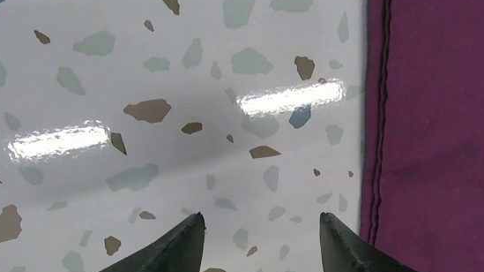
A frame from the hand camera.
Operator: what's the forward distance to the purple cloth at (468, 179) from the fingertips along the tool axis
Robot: 8 centimetres more.
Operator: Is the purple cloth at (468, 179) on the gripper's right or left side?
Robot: Right for the purple cloth at (468, 179).
